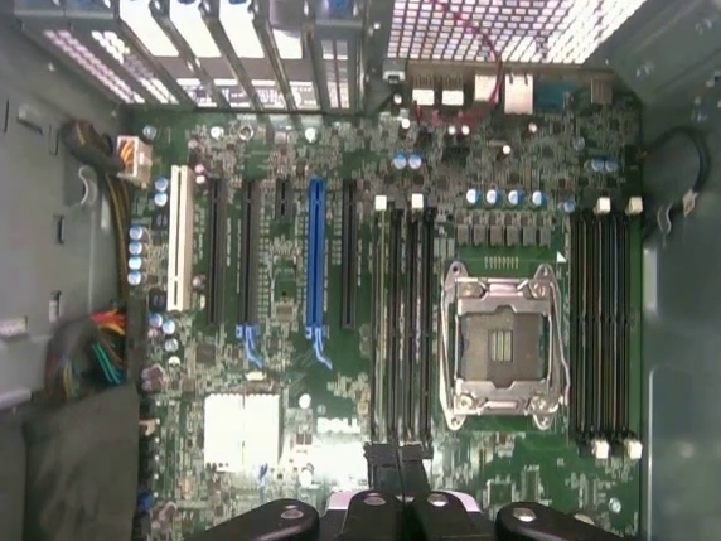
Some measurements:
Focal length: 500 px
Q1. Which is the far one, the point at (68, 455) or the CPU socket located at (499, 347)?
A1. The CPU socket located at (499, 347)

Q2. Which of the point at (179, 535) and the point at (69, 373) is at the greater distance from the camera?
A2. The point at (179, 535)

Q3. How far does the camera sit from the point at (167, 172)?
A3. 312 mm

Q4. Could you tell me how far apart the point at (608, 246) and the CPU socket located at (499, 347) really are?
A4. 95 mm

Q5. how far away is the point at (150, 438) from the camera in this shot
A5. 302 mm

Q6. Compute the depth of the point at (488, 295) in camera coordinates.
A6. 303 mm

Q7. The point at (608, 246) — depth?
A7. 310 mm

